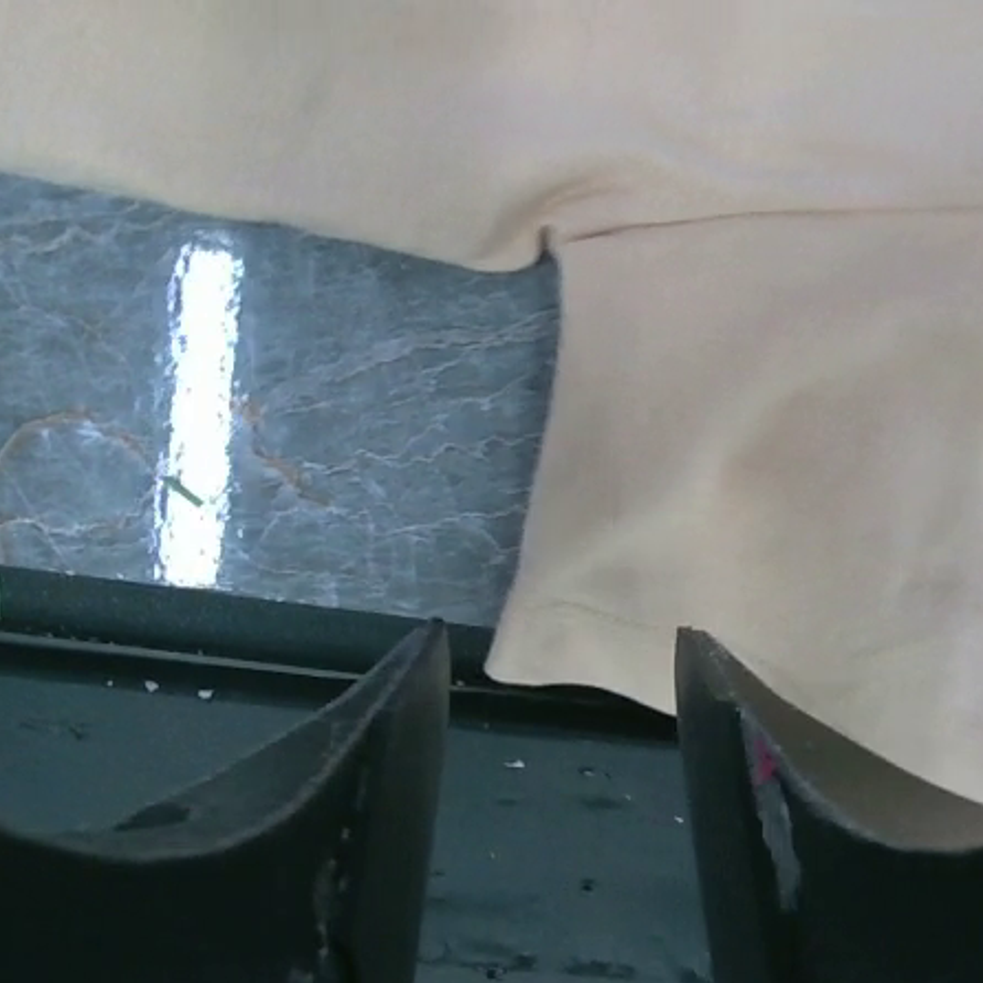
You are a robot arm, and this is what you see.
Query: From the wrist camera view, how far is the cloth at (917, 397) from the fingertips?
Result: 4.1 in
